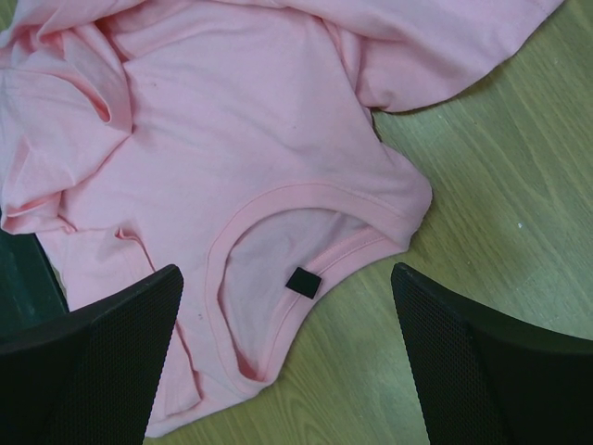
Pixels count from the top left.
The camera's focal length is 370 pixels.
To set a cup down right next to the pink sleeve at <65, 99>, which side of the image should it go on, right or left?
left

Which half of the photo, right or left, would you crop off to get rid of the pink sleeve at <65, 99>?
left

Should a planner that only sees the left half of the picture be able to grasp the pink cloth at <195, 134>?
yes

